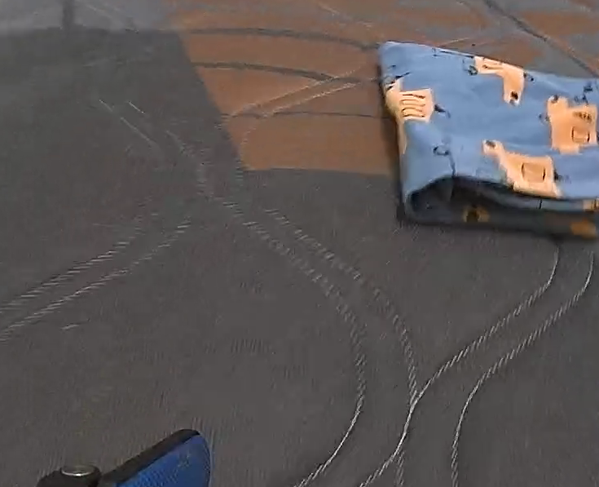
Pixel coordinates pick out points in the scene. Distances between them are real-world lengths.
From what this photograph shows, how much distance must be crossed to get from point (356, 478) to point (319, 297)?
0.11m

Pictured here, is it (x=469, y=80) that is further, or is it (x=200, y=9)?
(x=200, y=9)

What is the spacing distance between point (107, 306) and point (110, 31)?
0.38 meters

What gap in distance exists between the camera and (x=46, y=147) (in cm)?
43.5

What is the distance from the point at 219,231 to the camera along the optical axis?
1.212 feet

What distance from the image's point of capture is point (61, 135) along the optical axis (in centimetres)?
44.6

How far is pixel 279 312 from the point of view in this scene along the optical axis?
12.69 inches

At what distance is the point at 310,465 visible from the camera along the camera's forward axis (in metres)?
0.26

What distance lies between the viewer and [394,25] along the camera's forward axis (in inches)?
24.07

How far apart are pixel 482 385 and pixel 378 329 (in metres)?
0.06

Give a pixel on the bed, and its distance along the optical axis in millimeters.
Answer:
[269,312], 322 millimeters

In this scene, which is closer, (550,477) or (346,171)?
(550,477)

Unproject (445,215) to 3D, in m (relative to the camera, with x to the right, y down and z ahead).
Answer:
(0.093, -0.018, 0.378)

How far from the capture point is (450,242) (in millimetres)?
367

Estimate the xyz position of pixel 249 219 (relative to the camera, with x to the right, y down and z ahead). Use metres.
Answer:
(-0.031, -0.015, 0.377)

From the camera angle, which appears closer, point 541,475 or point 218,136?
point 541,475

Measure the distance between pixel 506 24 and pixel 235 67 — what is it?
33.7cm

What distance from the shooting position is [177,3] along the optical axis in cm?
63.7
